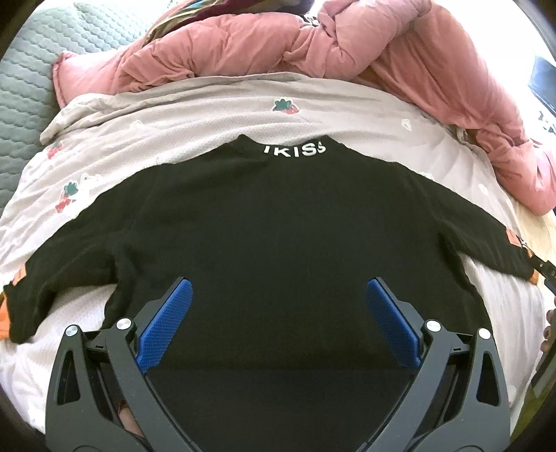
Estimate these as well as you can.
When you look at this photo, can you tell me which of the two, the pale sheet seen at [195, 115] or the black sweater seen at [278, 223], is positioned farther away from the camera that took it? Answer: the pale sheet
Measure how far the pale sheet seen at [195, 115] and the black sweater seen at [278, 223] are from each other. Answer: roughly 0.294 m
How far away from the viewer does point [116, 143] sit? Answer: roughly 0.294 m
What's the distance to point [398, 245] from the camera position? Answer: roughly 0.204 m
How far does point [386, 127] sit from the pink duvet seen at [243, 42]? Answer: roughly 0.369 m
